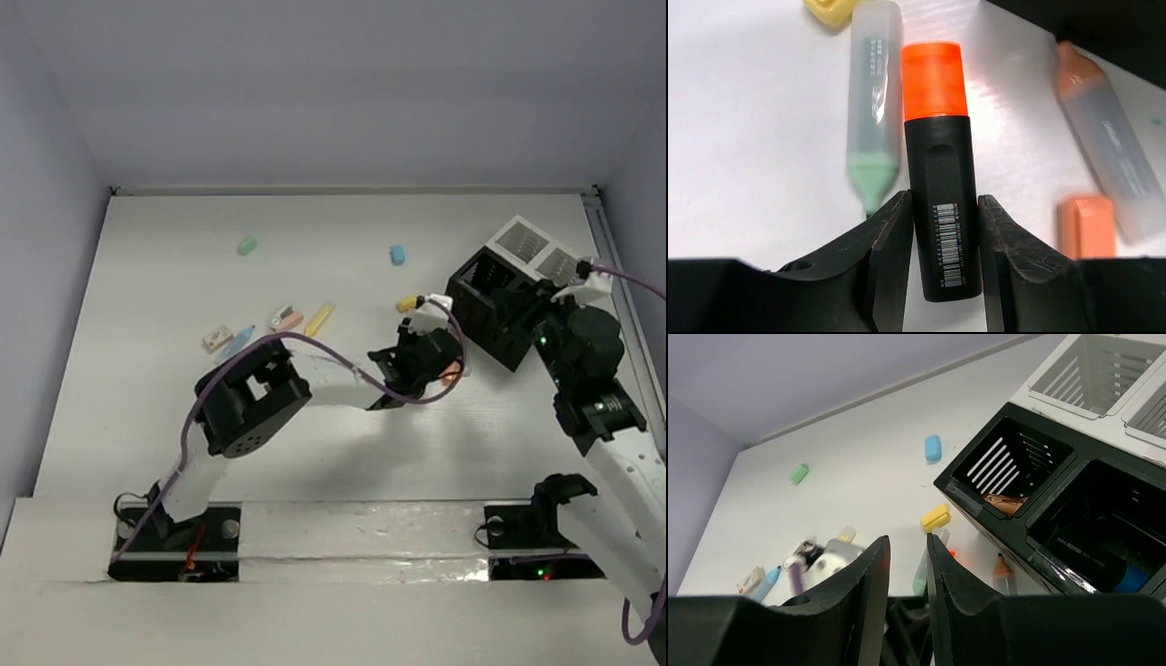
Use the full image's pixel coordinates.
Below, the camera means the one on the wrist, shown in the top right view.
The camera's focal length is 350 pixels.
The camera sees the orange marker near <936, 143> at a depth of 13.7 centimetres.
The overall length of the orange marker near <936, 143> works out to 10.1 centimetres.
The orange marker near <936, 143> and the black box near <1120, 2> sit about 9.0 centimetres from each other.
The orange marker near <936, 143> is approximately 2.5 centimetres in width.
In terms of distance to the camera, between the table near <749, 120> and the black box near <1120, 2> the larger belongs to the table.
